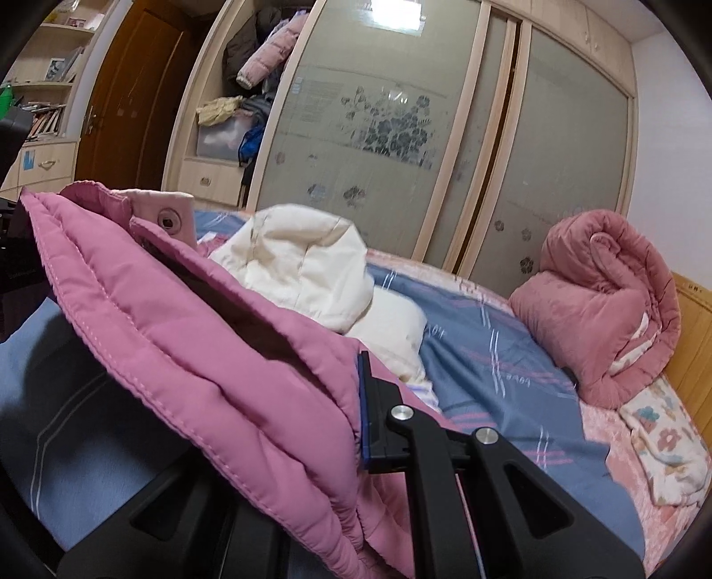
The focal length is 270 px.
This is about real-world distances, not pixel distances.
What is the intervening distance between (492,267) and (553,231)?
0.355 meters

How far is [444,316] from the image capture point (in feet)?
2.142

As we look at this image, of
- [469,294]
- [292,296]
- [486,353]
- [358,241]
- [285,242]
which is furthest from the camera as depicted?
[469,294]

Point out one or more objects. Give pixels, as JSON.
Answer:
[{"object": "wooden headboard", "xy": [694, 348]}]

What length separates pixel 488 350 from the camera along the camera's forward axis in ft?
1.807

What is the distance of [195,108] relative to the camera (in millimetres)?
1057

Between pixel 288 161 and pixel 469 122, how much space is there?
807 millimetres

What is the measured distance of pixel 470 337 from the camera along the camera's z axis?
23.04 inches

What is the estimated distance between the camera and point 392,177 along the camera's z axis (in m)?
1.048

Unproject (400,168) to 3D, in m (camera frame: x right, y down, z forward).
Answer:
(0.195, -0.500, 1.030)

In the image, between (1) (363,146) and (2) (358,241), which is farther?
(1) (363,146)

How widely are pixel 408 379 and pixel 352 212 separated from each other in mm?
895

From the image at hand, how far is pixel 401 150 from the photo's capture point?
100.4 centimetres

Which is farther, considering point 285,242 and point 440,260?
point 440,260

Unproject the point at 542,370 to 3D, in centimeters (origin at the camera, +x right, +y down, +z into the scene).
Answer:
(45.2, 19.0, 51.7)

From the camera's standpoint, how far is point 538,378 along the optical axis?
0.487 meters

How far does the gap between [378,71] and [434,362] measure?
3.747 feet

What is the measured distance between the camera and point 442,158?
38.91 inches
